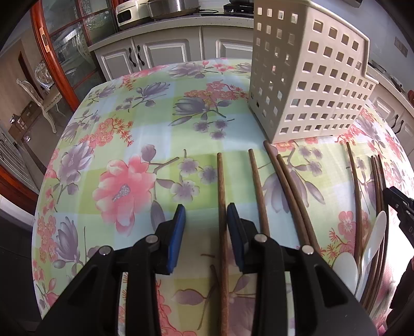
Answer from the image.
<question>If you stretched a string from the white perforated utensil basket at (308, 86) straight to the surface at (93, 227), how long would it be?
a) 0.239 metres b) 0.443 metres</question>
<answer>a</answer>
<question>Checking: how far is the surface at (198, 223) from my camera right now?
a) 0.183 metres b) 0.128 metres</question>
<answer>b</answer>
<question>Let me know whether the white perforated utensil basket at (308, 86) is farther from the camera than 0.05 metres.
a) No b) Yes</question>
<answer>b</answer>
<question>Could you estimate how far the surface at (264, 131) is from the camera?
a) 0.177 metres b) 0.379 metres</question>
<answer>a</answer>
